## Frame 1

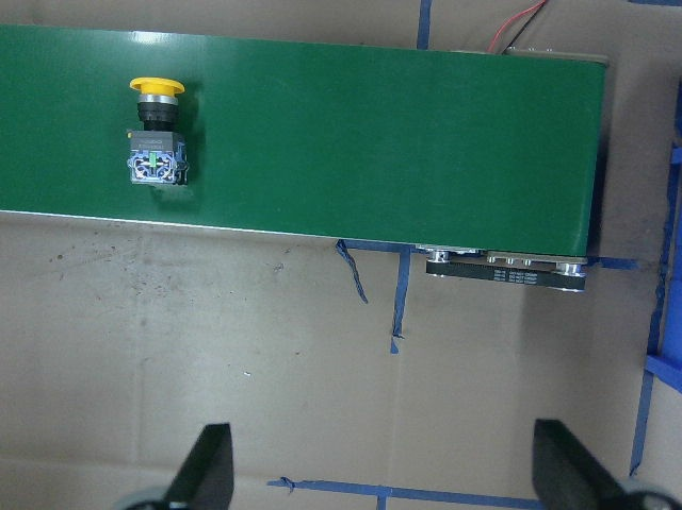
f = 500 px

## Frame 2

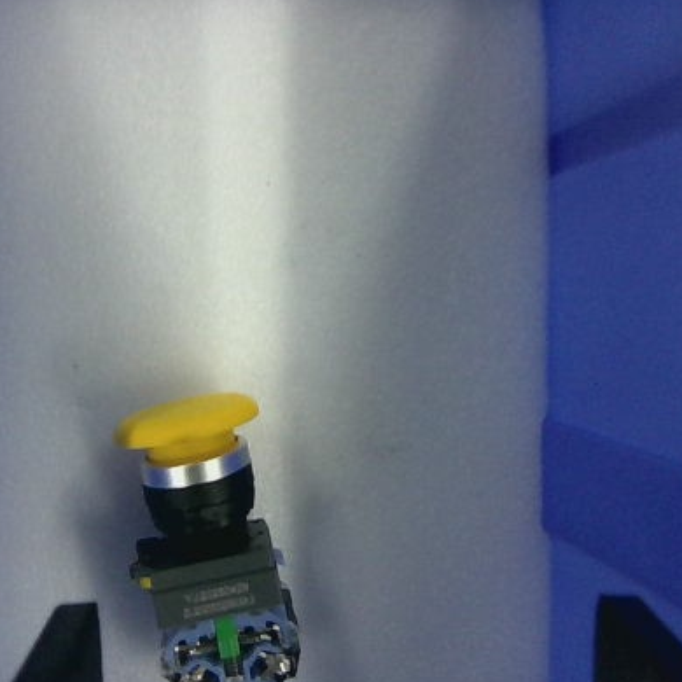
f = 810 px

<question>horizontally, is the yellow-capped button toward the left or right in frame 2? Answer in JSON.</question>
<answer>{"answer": "left"}</answer>
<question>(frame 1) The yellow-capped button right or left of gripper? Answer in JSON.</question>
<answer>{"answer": "left"}</answer>
